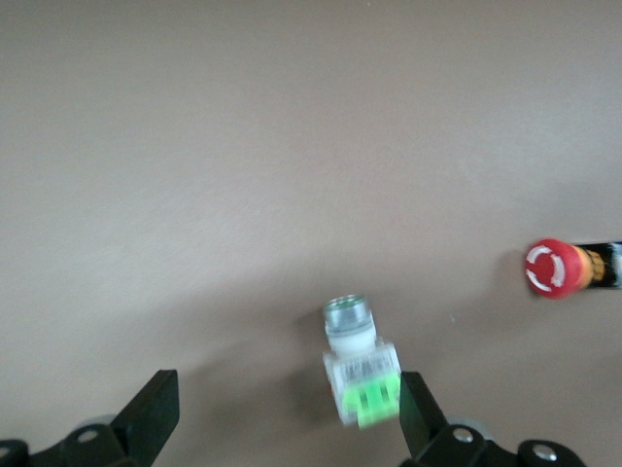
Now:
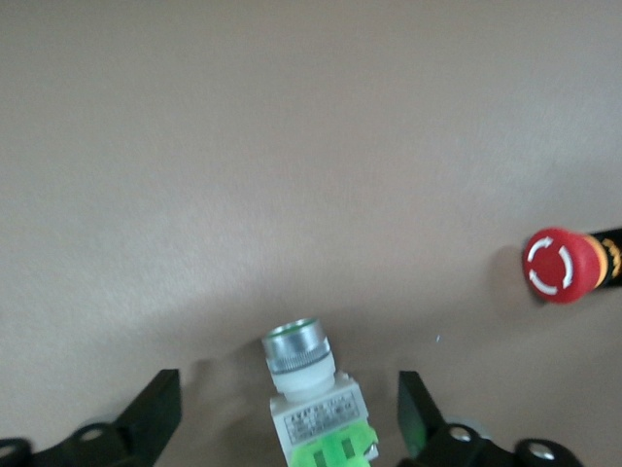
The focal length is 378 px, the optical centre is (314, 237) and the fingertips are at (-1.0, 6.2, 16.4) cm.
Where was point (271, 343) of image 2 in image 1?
[329, 312]
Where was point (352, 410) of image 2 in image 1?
[389, 367]
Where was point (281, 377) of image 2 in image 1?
[335, 340]
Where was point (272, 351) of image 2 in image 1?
[330, 321]
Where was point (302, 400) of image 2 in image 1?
[353, 357]
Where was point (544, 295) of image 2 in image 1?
[540, 291]
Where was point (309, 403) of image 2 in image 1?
[358, 360]
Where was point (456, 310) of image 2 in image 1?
[467, 298]
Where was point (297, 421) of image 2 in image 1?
[349, 372]
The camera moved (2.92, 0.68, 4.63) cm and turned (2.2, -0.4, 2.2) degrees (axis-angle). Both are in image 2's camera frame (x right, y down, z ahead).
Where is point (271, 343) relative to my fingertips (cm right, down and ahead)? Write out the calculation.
Match in image 1: (329, 312)
Lens distortion: small
Without the rotation = (329, 312) rotated by (-2.2, 0.4, -2.2) degrees = (335, 327)
Shift in x = 335 - 271 = 64 px
Pixels from centre = 335 - 314 = 21 px
Depth = (focal length * move right - pixels from centre * move ahead) / shift = (378 * 2.92 - 21 * 4.63) / 64 = (1103.76 - 97.23) / 64 = 1006.53 / 64 = 15.7 cm
Right of the camera = (x - centre x) * depth / focal length = (271 - 314) * 15.7 / 378 = -1.8 cm
Down from the camera = (y - centre y) * depth / focal length = (343 - 237) * 15.7 / 378 = 4.4 cm
From the fingertips = (right, down, depth) - fingertips = (-1.8, 4.4, 15.7) - (-1.0, 6.2, 16.4) = (-0.8, -1.8, -0.7) cm
Between the fingers? no
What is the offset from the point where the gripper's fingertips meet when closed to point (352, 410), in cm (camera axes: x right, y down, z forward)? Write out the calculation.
Match in image 1: (389, 367)
Lens distortion: small
Without the rotation = (389, 367) rotated by (-2.2, 0.4, -2.2) degrees = (398, 381)
Shift in x = 398 - 352 = 46 px
Pixels from centre = 398 - 314 = 84 px
Depth = (focal length * move right - pixels from centre * move ahead) / shift = (378 * 2.92 - 84 * 4.63) / 46 = (1103.76 - 388.92) / 46 = 714.84 / 46 = 15.5 cm
Right of the camera = (x - centre x) * depth / focal length = (352 - 314) * 15.5 / 378 = 1.6 cm
Down from the camera = (y - centre y) * depth / focal length = (410 - 237) * 15.5 / 378 = 7.1 cm
From the fingertips = (right, down, depth) - fingertips = (1.6, 7.1, 15.5) - (-1.0, 6.2, 16.4) = (2.6, 0.9, -0.9) cm
Between the fingers? maybe
